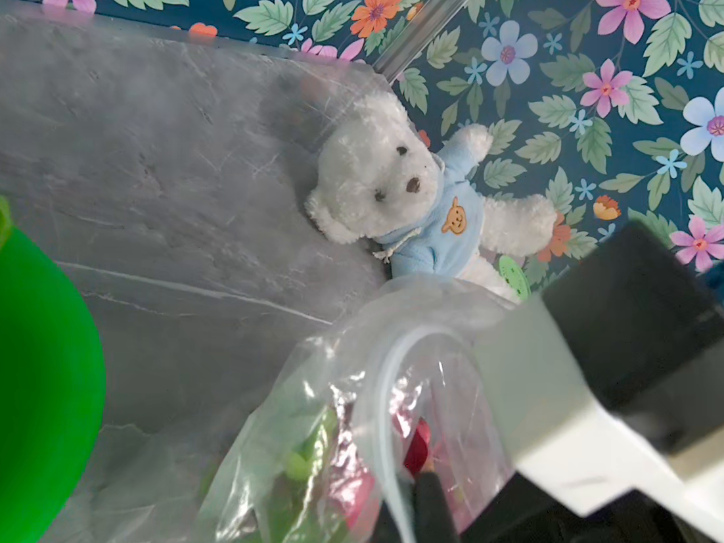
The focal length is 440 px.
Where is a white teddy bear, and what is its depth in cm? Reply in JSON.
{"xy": [396, 194], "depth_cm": 42.1}
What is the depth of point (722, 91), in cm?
56.8
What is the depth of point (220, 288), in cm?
33.5
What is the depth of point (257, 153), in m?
0.43
